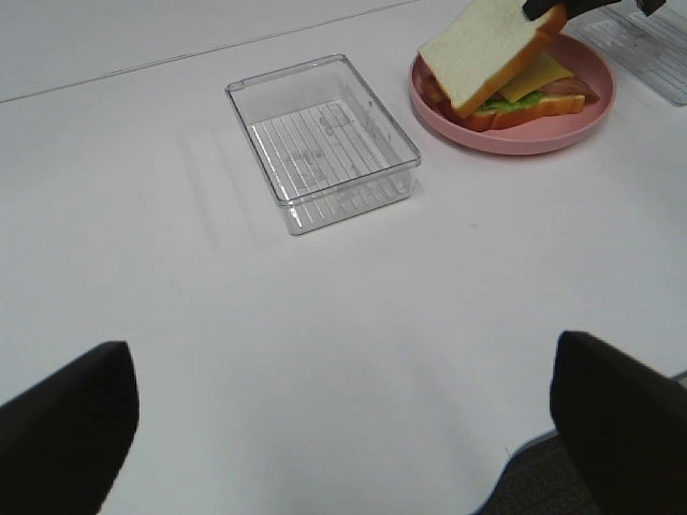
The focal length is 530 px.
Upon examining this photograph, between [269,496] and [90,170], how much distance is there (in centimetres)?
37.7

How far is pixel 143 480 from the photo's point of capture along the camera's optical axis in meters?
0.344

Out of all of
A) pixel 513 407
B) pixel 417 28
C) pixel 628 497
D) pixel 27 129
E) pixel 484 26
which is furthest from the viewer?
pixel 417 28

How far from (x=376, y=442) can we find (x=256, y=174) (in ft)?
0.942

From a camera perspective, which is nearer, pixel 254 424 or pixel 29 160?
pixel 254 424

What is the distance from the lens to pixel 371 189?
46.9 cm

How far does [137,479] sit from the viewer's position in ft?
1.128

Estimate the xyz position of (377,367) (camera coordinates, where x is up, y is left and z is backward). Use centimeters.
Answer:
(-9.7, -2.6, -38.5)

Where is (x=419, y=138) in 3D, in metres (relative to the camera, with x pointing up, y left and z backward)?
(0.099, -0.081, -0.551)

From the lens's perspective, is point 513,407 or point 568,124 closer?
point 513,407

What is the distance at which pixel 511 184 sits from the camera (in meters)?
0.501

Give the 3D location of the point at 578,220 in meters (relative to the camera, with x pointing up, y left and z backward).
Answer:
(0.012, -0.207, -0.467)

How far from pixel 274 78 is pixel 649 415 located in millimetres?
522

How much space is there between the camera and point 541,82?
1.780 feet

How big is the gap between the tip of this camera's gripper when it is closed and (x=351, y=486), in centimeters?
24.8

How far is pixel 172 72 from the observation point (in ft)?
2.151

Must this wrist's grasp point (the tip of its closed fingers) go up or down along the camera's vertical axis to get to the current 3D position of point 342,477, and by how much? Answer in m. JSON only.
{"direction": "down", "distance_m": 0.123}

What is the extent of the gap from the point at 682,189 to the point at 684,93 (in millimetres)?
148

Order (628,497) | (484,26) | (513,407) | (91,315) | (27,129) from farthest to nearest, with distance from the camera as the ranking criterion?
(27,129) → (484,26) → (91,315) → (513,407) → (628,497)

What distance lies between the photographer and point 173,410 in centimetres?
37.3

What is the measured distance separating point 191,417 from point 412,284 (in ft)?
0.635

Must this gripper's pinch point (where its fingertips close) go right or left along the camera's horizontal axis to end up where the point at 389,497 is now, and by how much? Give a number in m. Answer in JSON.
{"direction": "right", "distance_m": 0.029}

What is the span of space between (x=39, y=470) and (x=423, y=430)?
303mm

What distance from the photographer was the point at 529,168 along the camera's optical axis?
1.681 feet

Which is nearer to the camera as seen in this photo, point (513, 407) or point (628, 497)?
point (628, 497)

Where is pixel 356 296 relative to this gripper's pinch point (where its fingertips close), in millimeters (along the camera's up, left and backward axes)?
(-19, -12, -306)

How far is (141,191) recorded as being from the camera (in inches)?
20.47
